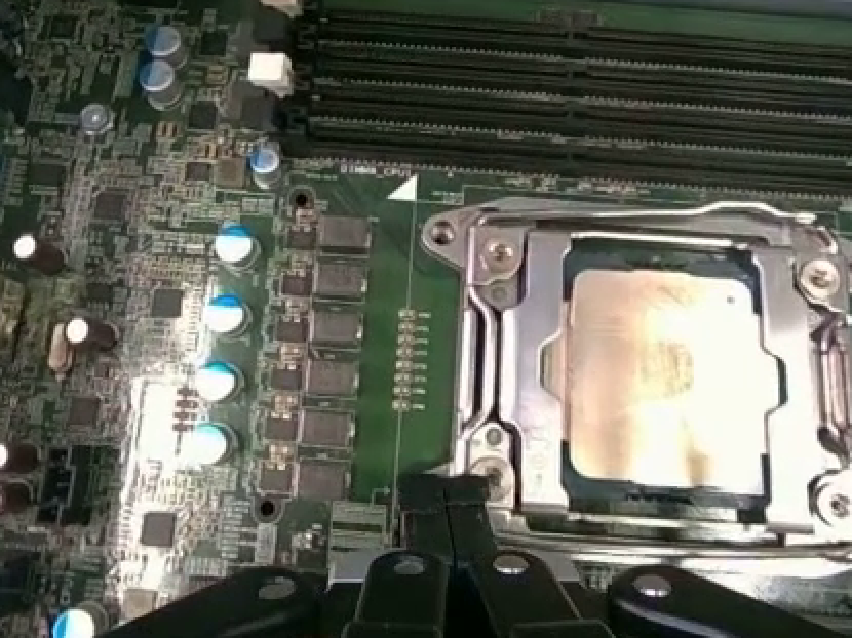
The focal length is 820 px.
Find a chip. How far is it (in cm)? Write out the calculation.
Location: (327, 376)
Edges: (306, 377), (358, 377)
Apparent span = 358 − 306 = 52 px
Real span ≈ 1.1 cm
Distance = focal length × real span / apparent span = 820 × 1.1 / 52 = 17.3 cm
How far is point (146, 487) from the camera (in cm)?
16.6
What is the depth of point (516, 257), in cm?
17.5
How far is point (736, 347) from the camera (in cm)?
16.8
